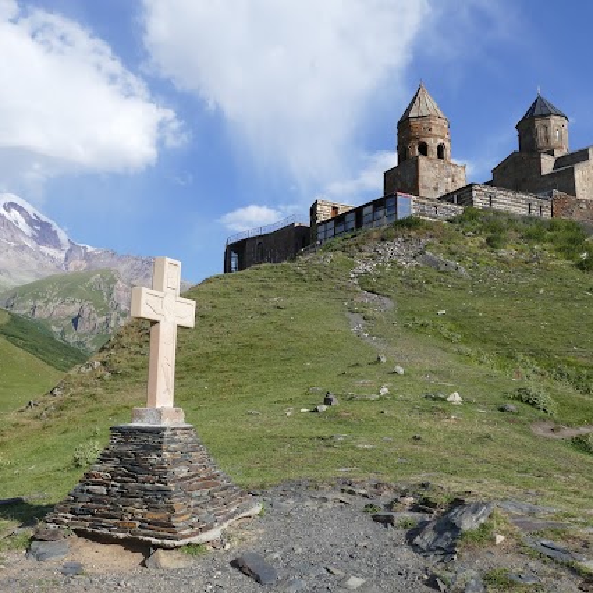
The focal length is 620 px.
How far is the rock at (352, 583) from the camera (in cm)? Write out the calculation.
Edges: (343, 583), (365, 583)
Actual size ≈ 28.2 cm
Size in pixels = 365 - 343 = 22 px
Depth = focal length × actual size / size in pixels = 620 × 28.2 / 22 = 794.7 cm
